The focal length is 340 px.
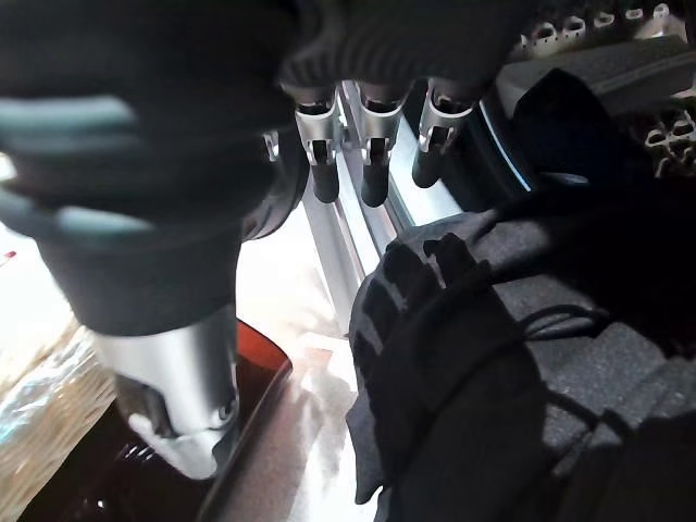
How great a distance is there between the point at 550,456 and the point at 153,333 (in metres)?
0.103

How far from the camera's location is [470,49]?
6.6 cm

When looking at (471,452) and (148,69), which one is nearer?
(148,69)

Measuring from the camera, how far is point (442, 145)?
14.7cm

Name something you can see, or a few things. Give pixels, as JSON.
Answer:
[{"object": "dark cloth", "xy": [479, 358]}]

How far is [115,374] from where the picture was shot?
2.96 inches

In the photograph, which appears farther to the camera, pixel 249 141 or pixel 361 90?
pixel 361 90

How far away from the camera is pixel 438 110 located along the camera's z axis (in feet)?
0.425

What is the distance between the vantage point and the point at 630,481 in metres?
0.081

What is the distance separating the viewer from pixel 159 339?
0.231 feet

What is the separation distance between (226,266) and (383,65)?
49mm

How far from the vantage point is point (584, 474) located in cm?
8.6

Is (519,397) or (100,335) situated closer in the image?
(100,335)

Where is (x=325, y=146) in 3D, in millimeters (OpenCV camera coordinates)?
(-3, -60, 157)

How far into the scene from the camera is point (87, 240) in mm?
52

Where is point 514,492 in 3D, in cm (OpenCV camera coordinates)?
(5.0, 5.8, 9.3)

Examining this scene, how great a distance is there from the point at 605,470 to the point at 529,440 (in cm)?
1.7

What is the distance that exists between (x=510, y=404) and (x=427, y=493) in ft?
0.135
